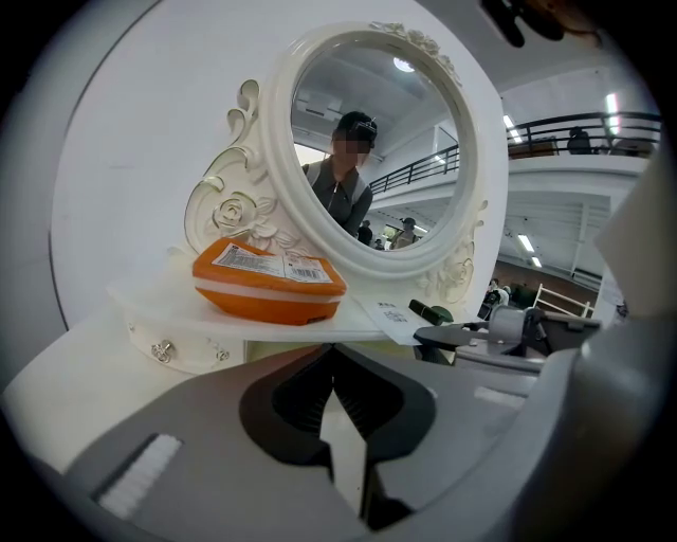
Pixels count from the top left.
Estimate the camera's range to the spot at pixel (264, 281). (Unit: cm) About 13.6 cm from the camera.
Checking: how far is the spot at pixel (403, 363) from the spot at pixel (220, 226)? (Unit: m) Around 0.250 m, point to point.
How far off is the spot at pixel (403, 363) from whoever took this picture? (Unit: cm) Maybe 7.4 cm.
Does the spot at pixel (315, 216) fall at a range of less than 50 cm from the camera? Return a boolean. true
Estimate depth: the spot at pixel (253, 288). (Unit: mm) The camera is 132 mm from the spot at pixel (253, 288).
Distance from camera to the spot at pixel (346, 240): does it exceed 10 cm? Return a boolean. true
